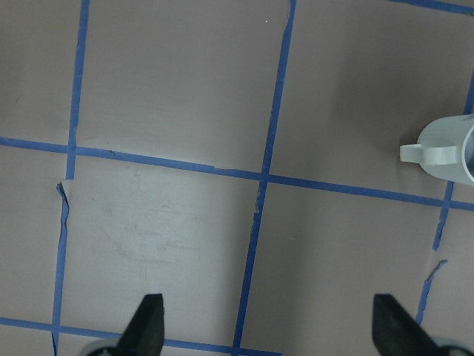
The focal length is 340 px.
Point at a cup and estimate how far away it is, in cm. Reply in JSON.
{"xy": [443, 151], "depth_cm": 35.2}
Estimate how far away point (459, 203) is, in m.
0.447
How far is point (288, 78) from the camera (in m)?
0.421
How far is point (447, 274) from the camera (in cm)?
45.9
